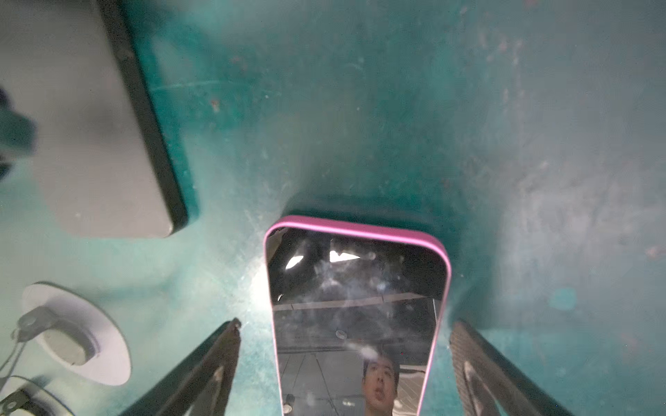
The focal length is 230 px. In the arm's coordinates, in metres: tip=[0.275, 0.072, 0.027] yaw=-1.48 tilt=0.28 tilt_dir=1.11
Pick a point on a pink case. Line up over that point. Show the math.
Pink case: at (356, 306)
Where the gripper would land: (346, 320)
Error right in the image ≈ 0.005 m
Error up in the image ≈ 0.009 m
Image right, in the arm's axes = (cos(yaw), sin(yaw)) = (cos(-1.48), sin(-1.48)) = (0.091, -0.996)
Image up, in the arm's axes = (-sin(yaw), cos(yaw)) = (0.996, 0.091)
Move = error right × image right + error up × image up = 0.005 × (0.091, -0.996) + 0.009 × (0.996, 0.091) = (0.009, -0.004) m
New position = tip + move = (0.275, 0.072) + (0.009, -0.004) = (0.284, 0.068) m
Length of the move = √(0.009² + (-0.004)²) = 0.010 m
Lined up before the move (within 0.02 m)? 0.010 < 0.02, so yes
